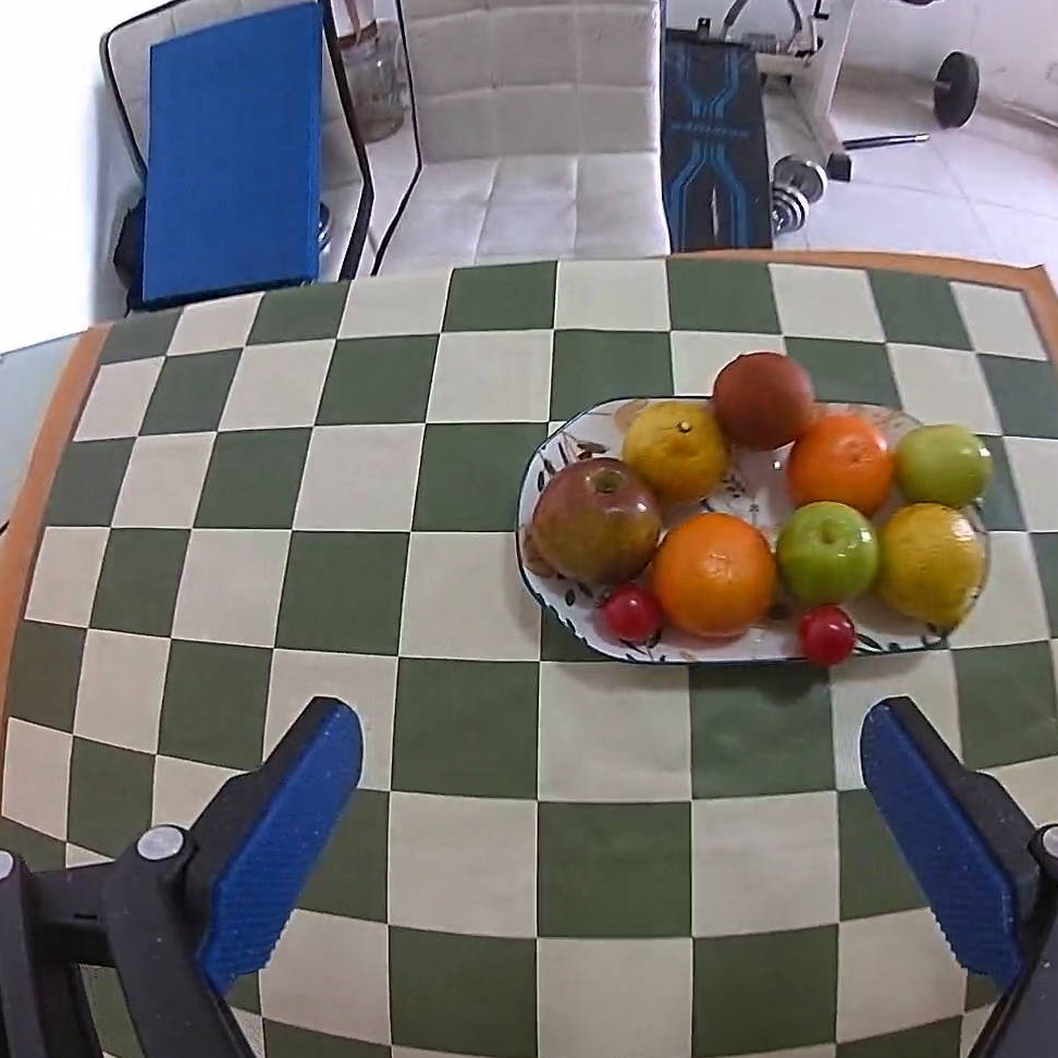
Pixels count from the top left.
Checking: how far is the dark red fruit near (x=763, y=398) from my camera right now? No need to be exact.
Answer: The camera is 34 centimeters from the dark red fruit near (x=763, y=398).
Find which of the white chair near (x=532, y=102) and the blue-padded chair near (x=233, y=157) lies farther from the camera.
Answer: The more distant is the white chair.
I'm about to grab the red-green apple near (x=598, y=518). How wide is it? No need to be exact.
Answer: It measures about 6 centimeters.
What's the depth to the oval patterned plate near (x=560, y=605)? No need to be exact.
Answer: About 34 centimeters.
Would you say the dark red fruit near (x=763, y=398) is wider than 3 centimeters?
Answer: Yep
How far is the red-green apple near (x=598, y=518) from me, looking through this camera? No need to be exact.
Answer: Depth: 32 centimeters.
